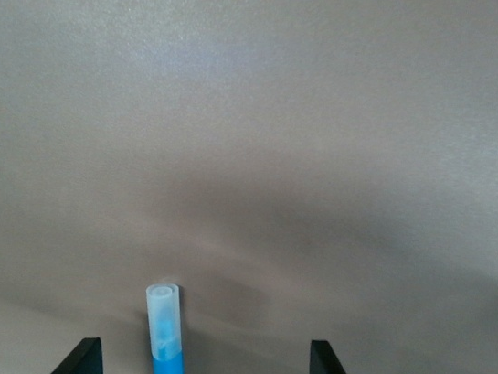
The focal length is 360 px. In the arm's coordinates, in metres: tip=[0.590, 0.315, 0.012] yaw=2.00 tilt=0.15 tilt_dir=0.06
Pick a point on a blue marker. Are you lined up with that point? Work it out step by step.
Blue marker: pixel (166, 366)
Where the gripper would land: (213, 328)
Gap right in the image ≈ -0.023 m
Gap up in the image ≈ -0.016 m
Image right, in the arm's axes = (cos(yaw), sin(yaw)) = (cos(2.00), sin(2.00)) = (-0.416, 0.909)
Image up, in the arm's axes = (-sin(yaw), cos(yaw)) = (-0.909, -0.416)
Move = gap right × image right + gap up × image up = -0.023 × (-0.416, 0.909) + (-0.016) × (-0.909, -0.416) = (0.024, -0.014) m
New position = tip + move = (0.590, 0.315) + (0.024, -0.014) = (0.614, 0.301) m
Distance to move = √(0.024² + (-0.014)²) = 0.028 m
Lined up (within 0.02 m)? 0.028 ≥ 0.02, so no
